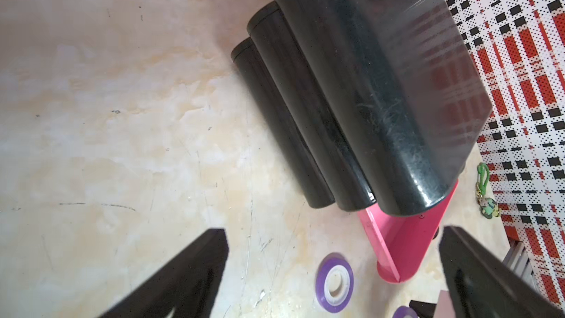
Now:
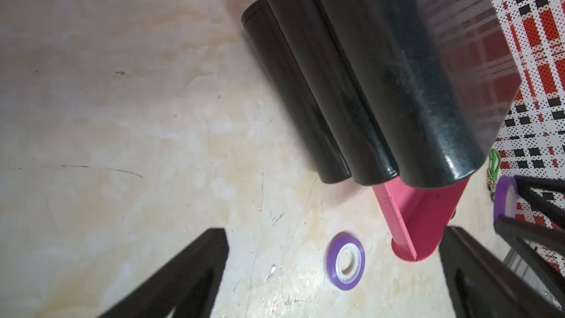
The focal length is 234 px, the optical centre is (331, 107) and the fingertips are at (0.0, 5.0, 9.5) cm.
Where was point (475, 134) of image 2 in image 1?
[441, 165]
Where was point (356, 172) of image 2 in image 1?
[339, 198]
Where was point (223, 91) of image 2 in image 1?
[214, 122]
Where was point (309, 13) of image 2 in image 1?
[291, 54]
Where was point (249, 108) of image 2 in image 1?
[238, 137]
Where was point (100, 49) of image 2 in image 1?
[96, 90]
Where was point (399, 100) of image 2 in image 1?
[370, 137]
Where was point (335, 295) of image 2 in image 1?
[324, 317]
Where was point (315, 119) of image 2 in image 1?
[301, 145]
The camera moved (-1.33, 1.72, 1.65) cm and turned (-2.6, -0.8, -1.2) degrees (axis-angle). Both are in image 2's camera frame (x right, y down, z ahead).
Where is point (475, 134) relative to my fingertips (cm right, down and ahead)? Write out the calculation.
In image 1: (441, 165)
Lens distortion: small
Without the rotation = (441, 165) rotated by (2.6, 0.8, 1.2) degrees = (443, 156)
Parallax in x = 443 − 475 = -32 px
Pixels from centre = 443 − 331 = 112 px
Depth = (focal length × move right − pixels from centre × move ahead) ÷ parallax = (234 × (-1.33) − 112 × 1.65) ÷ (-32) = (-311.22 − 184.8) ÷ (-32) = -496.02 ÷ (-32) = 15.5 cm
Right of the camera = (x − centre x) × depth ÷ focal length = (475 − 331) × 15.5 ÷ 234 = 9.5 cm
Down from the camera = (y − centre y) × depth ÷ focal length = (134 − 107) × 15.5 ÷ 234 = 1.8 cm
From the fingertips = (right, down, depth) − fingertips = (9.5, 1.8, 15.5) − (0.0, 5.0, 9.5) = (9.5, -3.2, 6.0) cm
If I closed now, would that point be between the fingertips? no
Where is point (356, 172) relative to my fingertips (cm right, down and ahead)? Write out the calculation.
In image 1: (339, 198)
Lens distortion: small
Without the rotation = (339, 198) rotated by (2.6, 0.8, 1.2) degrees = (340, 186)
Parallax in x = 340 − 356 = -16 px
Pixels from centre = 340 − 331 = 9 px
Depth = (focal length × move right − pixels from centre × move ahead) ÷ parallax = (234 × (-1.33) − 9 × 1.65) ÷ (-16) = (-311.22 − 14.85) ÷ (-16) = -326.07 ÷ (-16) = 20.4 cm
Right of the camera ≈ 2.2 cm
Down from the camera ≈ 5.3 cm
From the fingertips = (right, down, depth) − fingertips = (2.2, 5.3, 20.4) − (0.0, 5.0, 9.5) = (2.2, 0.3, 10.9) cm
If I closed now, would that point be between the fingertips? no
